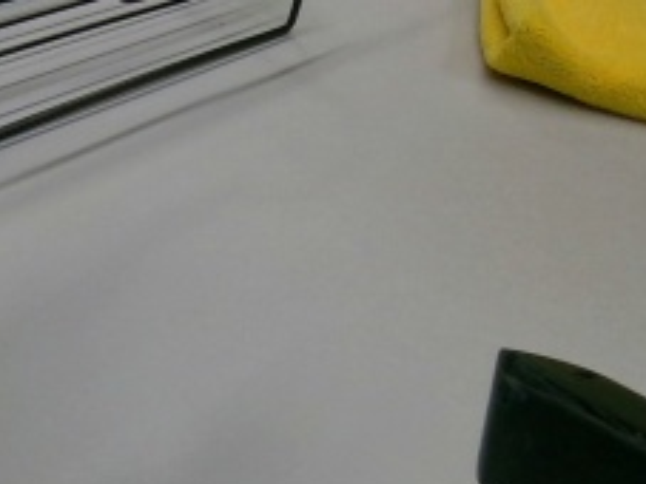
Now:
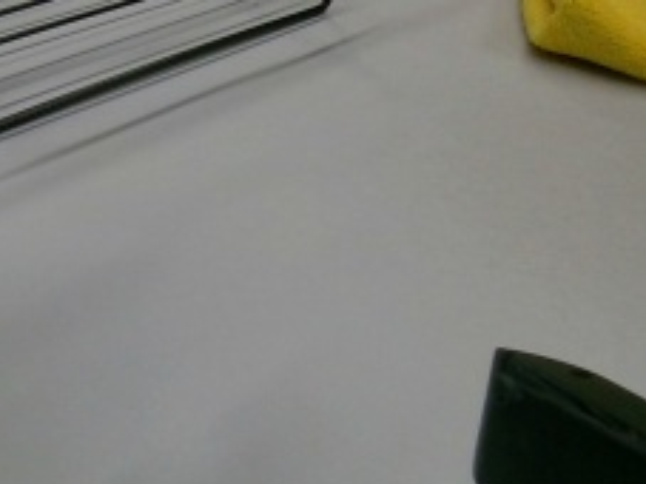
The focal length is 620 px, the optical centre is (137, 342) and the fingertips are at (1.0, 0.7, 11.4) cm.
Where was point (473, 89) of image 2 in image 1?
[432, 111]
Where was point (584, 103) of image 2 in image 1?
[537, 127]
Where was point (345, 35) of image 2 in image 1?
[309, 56]
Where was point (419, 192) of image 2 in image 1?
[380, 214]
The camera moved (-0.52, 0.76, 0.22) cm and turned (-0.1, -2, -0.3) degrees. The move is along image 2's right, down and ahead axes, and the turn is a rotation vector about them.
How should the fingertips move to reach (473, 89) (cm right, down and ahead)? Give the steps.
Match in image 1: (432, 111)
Lens distortion: small, but the parallax is too slight for a reliable depth
Depth ≈ 26.3 cm
Right of the camera ≈ 14.4 cm
Down from the camera ≈ -10.9 cm
Offset = (right, down, depth) − fingertips = (14.4, -10.9, 26.3) − (1.0, 0.7, 11.4) = (13.4, -11.6, 14.9) cm
Between the fingers? no
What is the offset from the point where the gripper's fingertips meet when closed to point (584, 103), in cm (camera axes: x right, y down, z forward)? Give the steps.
Match in image 1: (537, 127)
Lens distortion: small
Corrected for the turn = (537, 127) rotated by (0.1, 2, 0.3) degrees = (570, 123)
Parallax in y = 123 − 103 = 20 px
Pixels from centre = 123 − 342 = -219 px
Depth = (focal length × move down − pixels from centre × move ahead) ÷ parallax = (620 × 0.76 − (-219) × 0.22) ÷ 20 = (471.2 − (-48.18)) ÷ 20 = 519.38 ÷ 20 = 26.0 cm
Right of the camera ≈ 19.0 cm
Down from the camera ≈ -10.1 cm
Offset = (right, down, depth) − fingertips = (19.0, -10.1, 26.0) − (1.0, 0.7, 11.4) = (18.0, -10.8, 14.6) cm
Between the fingers? no
